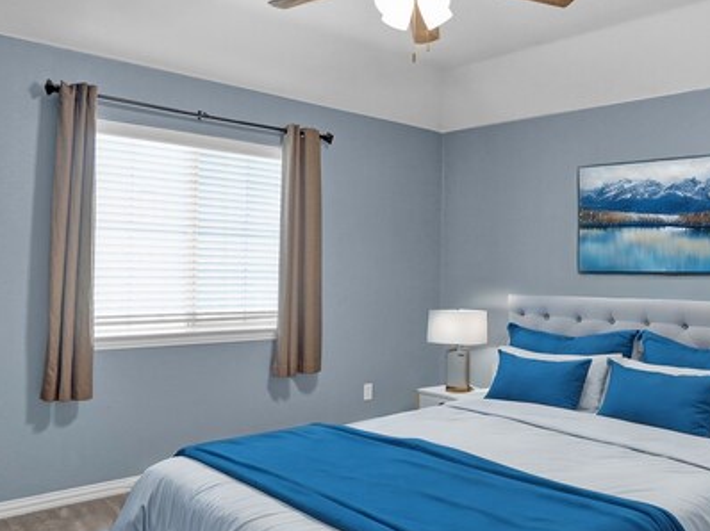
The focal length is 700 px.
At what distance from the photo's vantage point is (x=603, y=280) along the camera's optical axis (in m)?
4.51

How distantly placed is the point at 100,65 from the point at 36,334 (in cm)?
151

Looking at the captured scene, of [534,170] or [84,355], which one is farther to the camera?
[534,170]

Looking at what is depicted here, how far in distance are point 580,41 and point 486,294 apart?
6.26ft

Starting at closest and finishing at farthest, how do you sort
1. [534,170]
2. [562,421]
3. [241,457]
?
[241,457] < [562,421] < [534,170]

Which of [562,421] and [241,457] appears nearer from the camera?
[241,457]

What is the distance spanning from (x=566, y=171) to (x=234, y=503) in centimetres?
331

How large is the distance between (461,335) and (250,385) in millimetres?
1429

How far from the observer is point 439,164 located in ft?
18.5

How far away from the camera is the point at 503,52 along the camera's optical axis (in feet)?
16.1

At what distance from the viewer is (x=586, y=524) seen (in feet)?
7.05

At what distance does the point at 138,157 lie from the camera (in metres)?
4.04

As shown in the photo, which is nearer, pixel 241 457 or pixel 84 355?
pixel 241 457

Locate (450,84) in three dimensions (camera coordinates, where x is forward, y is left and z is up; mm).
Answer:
(5439, -752, 1425)

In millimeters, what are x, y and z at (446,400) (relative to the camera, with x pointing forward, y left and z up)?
(4543, -600, -875)

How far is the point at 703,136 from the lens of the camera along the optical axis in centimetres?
407

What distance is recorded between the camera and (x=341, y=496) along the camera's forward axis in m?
2.39

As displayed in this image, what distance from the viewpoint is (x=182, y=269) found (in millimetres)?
4258

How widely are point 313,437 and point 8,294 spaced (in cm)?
175

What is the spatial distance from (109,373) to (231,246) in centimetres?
107

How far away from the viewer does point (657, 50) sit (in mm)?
4192

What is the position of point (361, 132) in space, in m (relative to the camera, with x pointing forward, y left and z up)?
(5.11, -0.05, 0.98)

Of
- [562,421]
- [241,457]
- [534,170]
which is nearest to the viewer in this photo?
[241,457]
